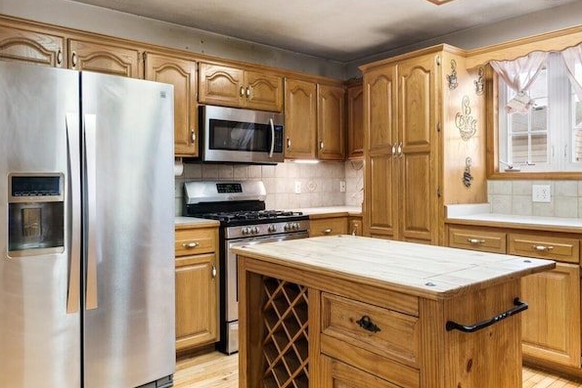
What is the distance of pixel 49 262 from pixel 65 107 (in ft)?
2.57

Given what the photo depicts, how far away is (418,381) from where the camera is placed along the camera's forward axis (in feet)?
4.33

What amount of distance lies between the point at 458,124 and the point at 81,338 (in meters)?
2.92

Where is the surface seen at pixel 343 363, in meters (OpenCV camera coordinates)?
(0.18, 0.59, 1.56)

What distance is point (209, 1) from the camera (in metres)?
3.13

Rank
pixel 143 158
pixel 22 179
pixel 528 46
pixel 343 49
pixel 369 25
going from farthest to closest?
pixel 343 49 > pixel 369 25 > pixel 528 46 > pixel 143 158 > pixel 22 179

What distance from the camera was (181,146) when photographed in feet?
10.8

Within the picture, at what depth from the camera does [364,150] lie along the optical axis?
12.8ft

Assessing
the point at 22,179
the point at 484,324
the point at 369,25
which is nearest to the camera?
the point at 484,324

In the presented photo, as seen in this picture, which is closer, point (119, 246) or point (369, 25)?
point (119, 246)

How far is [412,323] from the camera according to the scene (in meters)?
1.34

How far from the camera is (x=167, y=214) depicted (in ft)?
8.71

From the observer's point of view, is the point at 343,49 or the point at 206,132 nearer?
the point at 206,132

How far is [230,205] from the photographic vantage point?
381 cm

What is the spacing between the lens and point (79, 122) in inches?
91.4

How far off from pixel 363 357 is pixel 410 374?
189 mm

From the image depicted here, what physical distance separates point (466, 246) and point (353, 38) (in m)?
2.09

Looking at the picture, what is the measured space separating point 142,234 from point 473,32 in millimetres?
3085

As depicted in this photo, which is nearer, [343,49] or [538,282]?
[538,282]

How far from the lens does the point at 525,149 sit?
3.46m

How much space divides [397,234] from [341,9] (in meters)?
1.81

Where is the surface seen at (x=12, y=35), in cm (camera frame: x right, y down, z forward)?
(-165, -94, 263)

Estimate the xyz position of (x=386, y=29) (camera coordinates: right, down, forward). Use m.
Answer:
(0.82, -1.40, 3.77)
